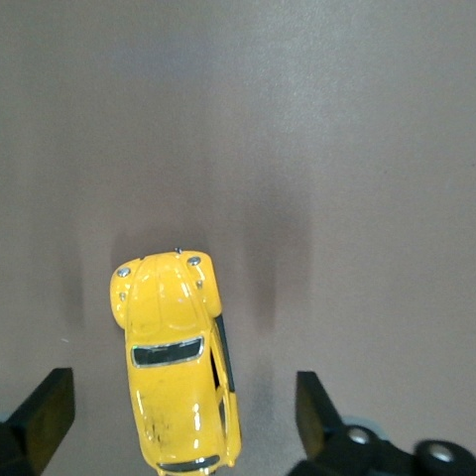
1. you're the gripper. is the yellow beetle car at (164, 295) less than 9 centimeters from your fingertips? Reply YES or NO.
YES
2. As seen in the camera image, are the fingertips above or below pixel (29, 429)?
above
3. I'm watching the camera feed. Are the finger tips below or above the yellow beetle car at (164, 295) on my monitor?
below
